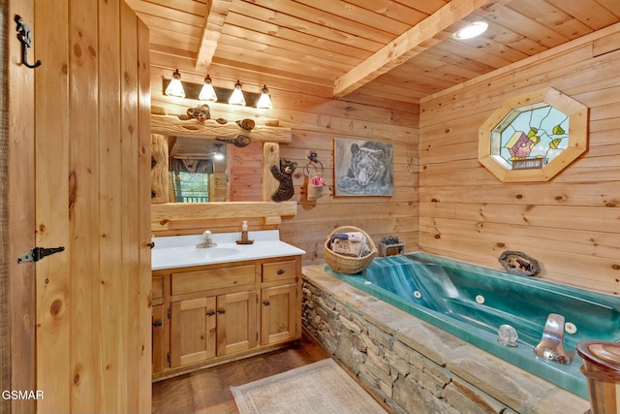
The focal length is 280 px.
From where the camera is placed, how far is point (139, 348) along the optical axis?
1.25 metres

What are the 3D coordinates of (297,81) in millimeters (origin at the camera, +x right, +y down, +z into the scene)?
(-114, -1176, 2627)

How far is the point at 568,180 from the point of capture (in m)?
2.07

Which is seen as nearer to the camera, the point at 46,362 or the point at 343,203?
the point at 46,362

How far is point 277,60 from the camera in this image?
232 centimetres

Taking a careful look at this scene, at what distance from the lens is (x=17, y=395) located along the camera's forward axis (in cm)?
66

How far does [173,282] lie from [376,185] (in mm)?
2156

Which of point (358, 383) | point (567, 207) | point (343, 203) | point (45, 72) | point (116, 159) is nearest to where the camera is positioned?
point (45, 72)

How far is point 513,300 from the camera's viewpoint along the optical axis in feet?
7.01

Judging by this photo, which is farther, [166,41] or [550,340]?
[166,41]

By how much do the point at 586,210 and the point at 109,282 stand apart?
9.50ft

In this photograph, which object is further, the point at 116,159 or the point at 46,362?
the point at 116,159

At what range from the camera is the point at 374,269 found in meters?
2.43

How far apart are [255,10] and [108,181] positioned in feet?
4.39

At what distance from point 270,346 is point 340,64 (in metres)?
2.34

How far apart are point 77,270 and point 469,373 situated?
1469 millimetres

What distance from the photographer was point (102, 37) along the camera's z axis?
100 cm

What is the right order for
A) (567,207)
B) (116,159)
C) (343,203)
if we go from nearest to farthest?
(116,159) < (567,207) < (343,203)

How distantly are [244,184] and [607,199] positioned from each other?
8.72 feet

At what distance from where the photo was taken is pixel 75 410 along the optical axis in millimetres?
881

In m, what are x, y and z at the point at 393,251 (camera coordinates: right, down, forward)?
(0.91, 0.48, 3.02)

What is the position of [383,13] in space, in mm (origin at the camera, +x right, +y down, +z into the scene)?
(444, -1176, 1693)

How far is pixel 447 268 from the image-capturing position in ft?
8.52
